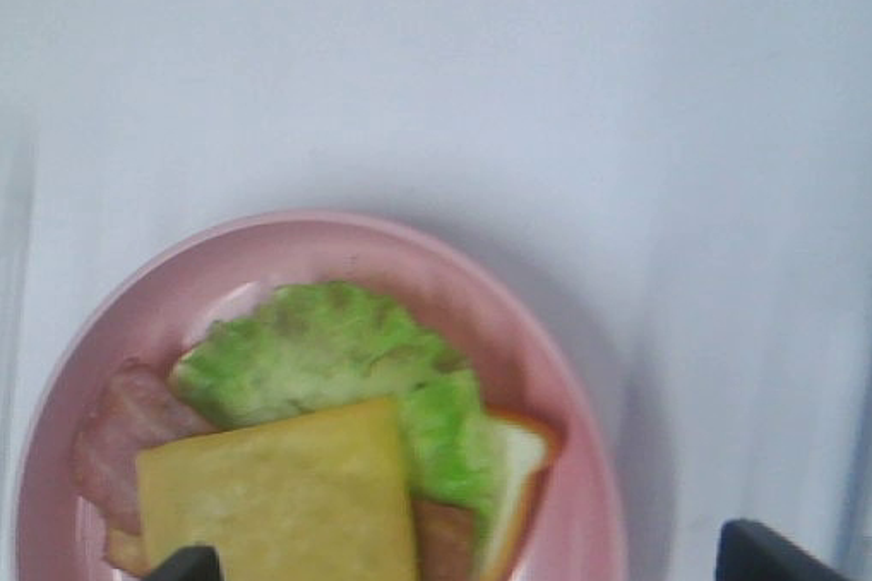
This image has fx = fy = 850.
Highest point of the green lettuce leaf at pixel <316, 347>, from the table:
33 mm
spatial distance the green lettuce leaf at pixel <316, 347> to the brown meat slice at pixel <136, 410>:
67 mm
